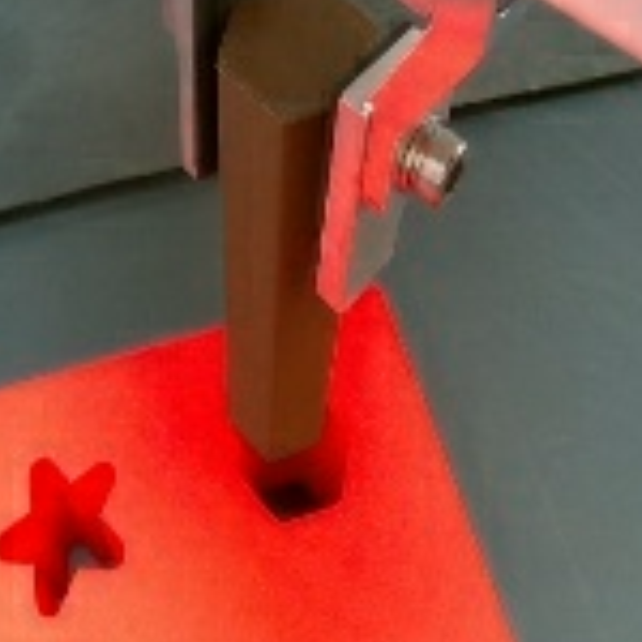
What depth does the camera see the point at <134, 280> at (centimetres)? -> 29.3 centimetres
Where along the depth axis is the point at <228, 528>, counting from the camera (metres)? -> 0.190 metres
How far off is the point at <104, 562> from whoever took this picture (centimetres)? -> 20.4 centimetres
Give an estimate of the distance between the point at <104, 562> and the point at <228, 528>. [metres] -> 0.046 metres
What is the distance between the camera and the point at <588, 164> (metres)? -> 0.345 metres
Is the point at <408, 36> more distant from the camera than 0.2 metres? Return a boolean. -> false
